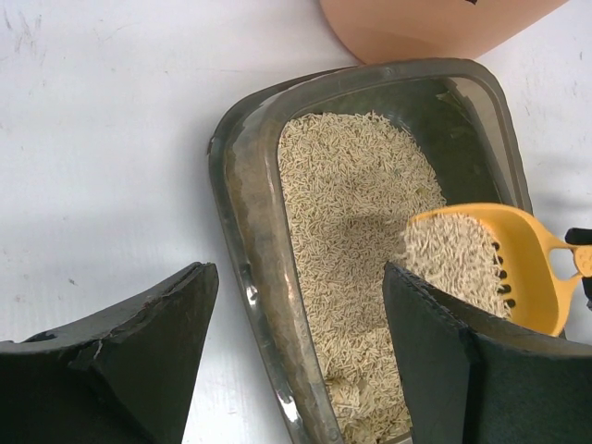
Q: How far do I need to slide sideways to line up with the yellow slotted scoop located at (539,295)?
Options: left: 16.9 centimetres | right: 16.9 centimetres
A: right: 16.9 centimetres
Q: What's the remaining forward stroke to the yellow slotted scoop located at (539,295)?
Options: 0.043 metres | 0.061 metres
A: 0.043 metres
